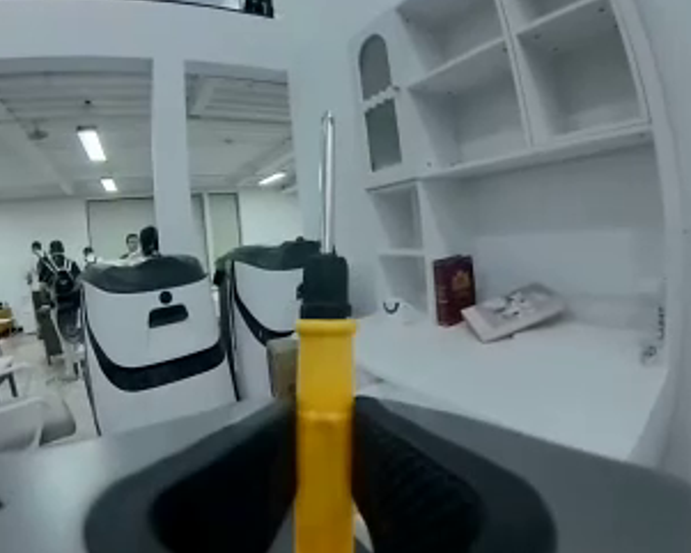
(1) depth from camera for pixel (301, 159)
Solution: 241.8cm
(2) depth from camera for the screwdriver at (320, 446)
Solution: 10.8cm
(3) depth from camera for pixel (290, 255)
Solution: 167.8cm
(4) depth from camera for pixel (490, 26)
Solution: 100.0cm
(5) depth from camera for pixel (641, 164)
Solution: 75.4cm
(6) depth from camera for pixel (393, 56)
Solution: 109.7cm
